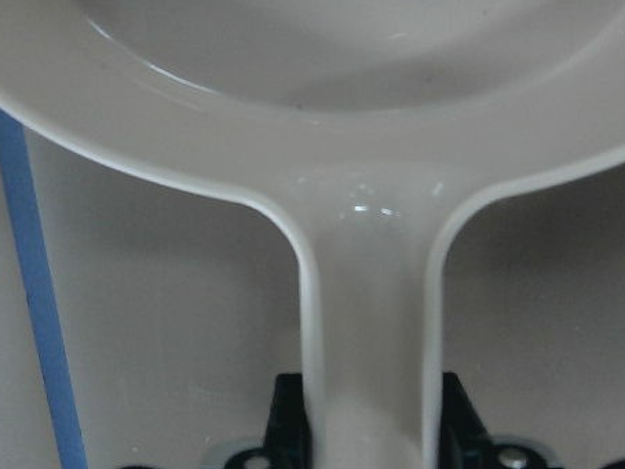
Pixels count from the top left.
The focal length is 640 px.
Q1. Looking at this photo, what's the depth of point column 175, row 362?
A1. That's 0.224 meters.

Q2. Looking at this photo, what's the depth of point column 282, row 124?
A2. That's 0.189 meters.

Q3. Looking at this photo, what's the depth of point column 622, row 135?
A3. That's 0.135 meters.

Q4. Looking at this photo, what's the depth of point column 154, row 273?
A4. That's 0.214 meters.

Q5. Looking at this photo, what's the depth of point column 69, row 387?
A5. That's 0.228 meters.

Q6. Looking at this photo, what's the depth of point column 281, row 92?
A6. That's 0.189 meters.

